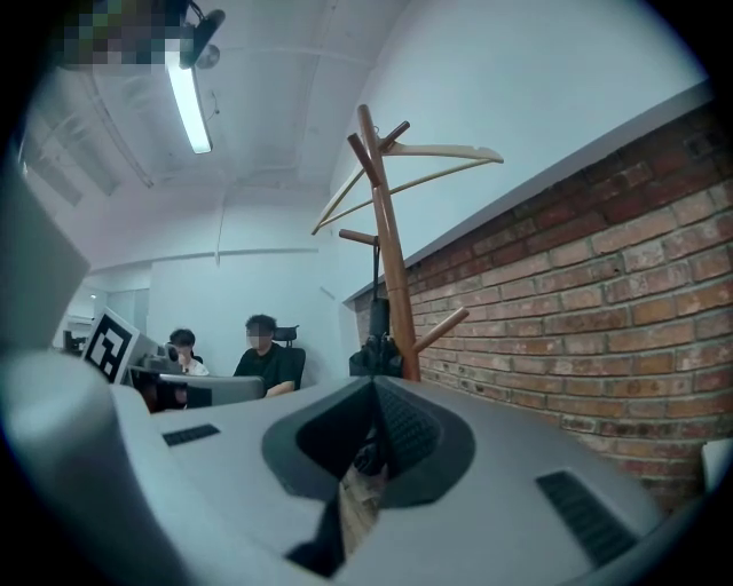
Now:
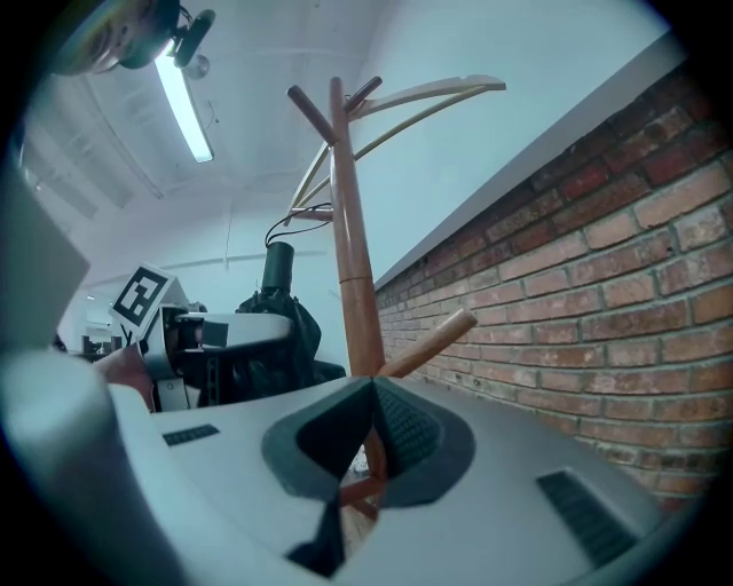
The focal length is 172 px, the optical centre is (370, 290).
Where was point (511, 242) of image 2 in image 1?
[493, 256]
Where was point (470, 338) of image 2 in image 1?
[455, 332]
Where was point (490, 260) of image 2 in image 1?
[475, 269]
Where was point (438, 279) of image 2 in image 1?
[429, 282]
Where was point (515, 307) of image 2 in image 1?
[493, 307]
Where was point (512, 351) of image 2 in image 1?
[490, 343]
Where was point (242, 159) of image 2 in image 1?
[238, 152]
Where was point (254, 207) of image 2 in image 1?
[247, 202]
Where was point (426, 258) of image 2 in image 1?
[419, 263]
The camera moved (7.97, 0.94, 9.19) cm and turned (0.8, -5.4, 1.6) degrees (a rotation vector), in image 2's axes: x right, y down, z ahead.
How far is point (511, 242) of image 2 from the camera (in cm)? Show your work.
Match in image 1: (493, 256)
Lens distortion: too large to triangulate
Depth by eye: about 37.7 cm
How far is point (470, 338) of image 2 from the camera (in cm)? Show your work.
Match in image 1: (455, 332)
Lens distortion: too large to triangulate
Depth by eye: about 54.4 cm
